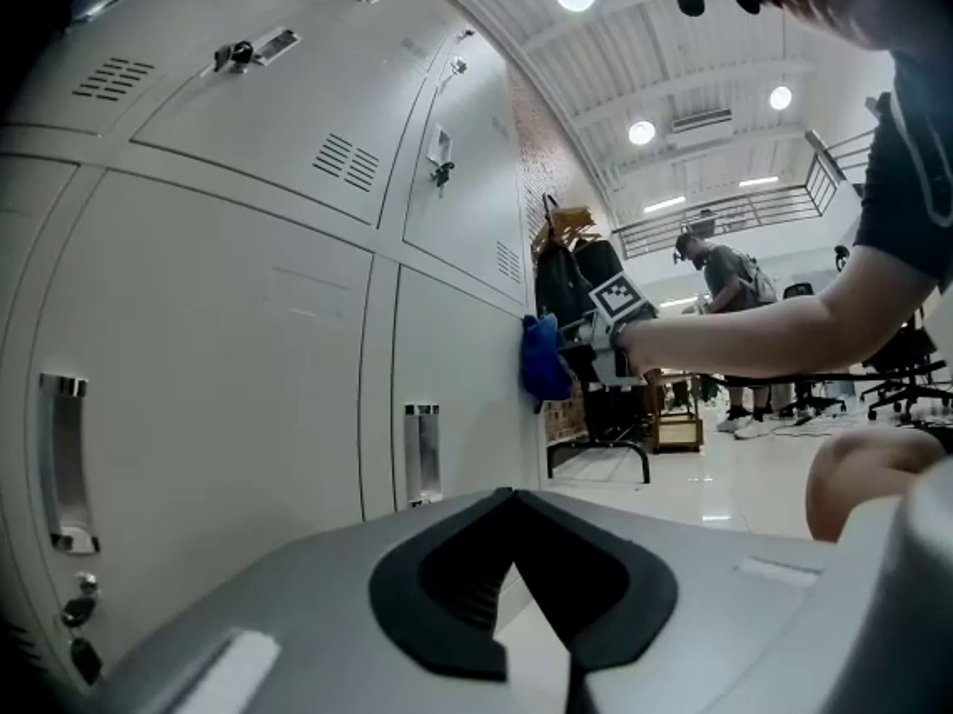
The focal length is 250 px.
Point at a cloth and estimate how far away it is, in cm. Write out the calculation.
Position in the image: (544, 361)
Edges: (528, 314), (553, 401)
Apparent size = √((553 − 528)² + (401 − 314)²) = 91 px
Real size ≈ 15.5 cm
Depth = focal length × real size ÷ apparent size = 250 × 15.5 ÷ 91 = 42.6 cm
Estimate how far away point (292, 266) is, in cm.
15.3
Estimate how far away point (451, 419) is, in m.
0.271
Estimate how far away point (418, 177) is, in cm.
27.3
